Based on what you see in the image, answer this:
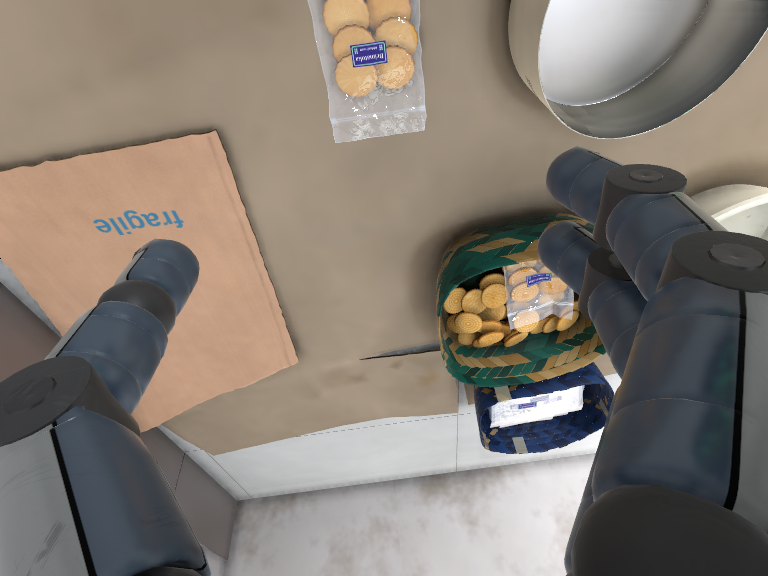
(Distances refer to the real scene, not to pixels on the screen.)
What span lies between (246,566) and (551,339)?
995 millimetres

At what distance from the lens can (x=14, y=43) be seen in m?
0.378

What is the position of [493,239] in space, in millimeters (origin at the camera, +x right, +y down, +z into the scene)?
(138, -61, 522)

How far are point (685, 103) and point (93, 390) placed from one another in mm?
507

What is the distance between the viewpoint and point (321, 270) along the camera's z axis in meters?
0.603

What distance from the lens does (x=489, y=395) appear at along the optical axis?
0.688 meters

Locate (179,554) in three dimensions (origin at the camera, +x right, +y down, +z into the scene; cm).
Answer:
(-2.7, 3.5, 5.4)

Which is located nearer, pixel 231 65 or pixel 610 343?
pixel 610 343

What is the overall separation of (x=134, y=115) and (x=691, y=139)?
0.640 m

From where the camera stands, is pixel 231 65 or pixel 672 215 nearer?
pixel 672 215

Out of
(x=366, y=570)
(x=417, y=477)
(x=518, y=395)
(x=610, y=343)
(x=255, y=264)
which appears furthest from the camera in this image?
(x=417, y=477)

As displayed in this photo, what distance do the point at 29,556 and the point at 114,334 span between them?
4.7 cm

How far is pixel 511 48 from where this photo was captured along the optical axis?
40.8cm

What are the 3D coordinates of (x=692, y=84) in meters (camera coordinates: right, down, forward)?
(0.297, -0.196, 0.398)

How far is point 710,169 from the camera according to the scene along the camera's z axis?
0.538 metres

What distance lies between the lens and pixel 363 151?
480 mm

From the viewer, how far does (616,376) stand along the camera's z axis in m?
0.896

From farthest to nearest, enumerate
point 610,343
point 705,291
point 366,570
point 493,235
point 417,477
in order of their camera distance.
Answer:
point 417,477
point 366,570
point 493,235
point 610,343
point 705,291

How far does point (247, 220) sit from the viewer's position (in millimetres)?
525

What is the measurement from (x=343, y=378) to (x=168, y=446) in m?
0.442

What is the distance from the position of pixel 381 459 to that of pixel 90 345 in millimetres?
1103

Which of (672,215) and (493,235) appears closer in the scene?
(672,215)

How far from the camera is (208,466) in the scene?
103.5cm
